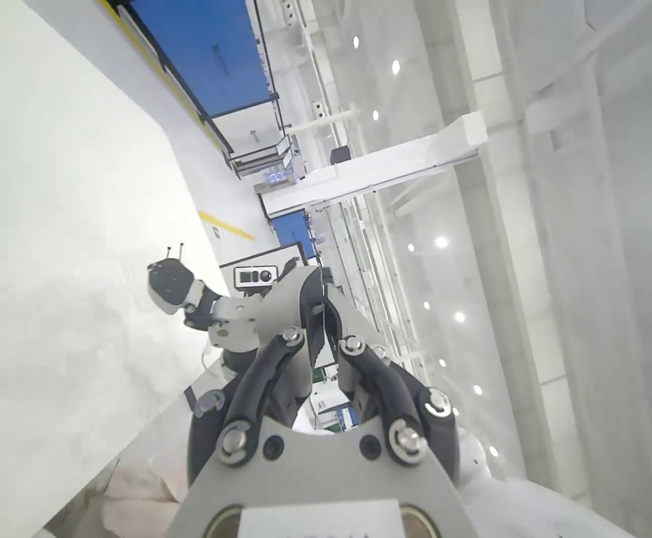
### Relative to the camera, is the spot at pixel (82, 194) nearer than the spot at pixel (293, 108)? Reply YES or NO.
YES

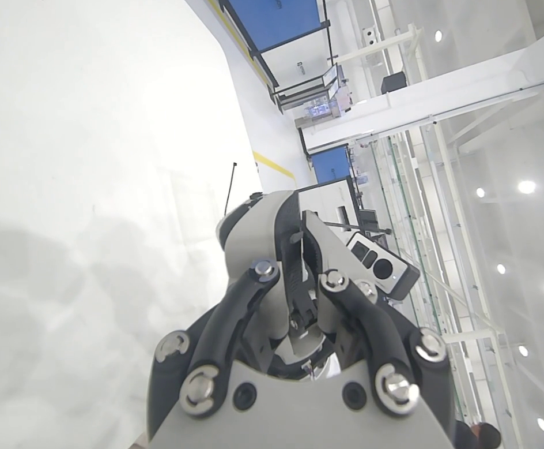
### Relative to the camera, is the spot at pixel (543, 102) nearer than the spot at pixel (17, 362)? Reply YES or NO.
NO

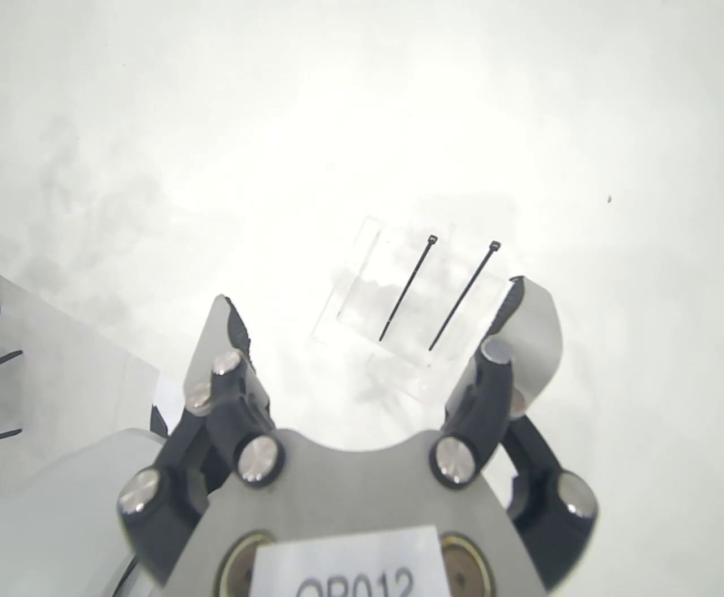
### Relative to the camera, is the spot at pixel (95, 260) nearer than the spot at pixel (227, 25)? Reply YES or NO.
NO

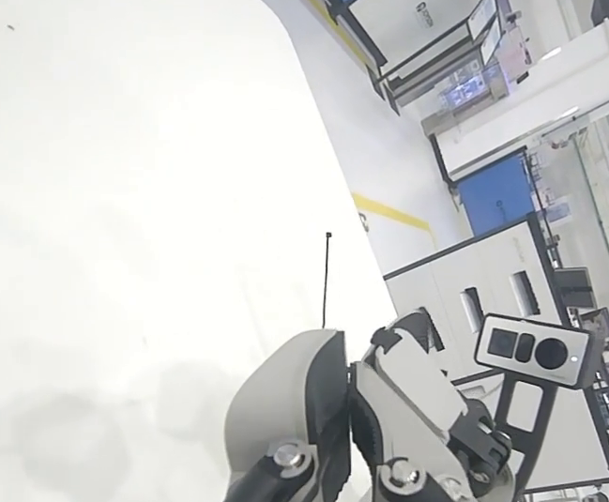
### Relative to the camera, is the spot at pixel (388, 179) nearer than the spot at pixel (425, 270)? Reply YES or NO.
NO

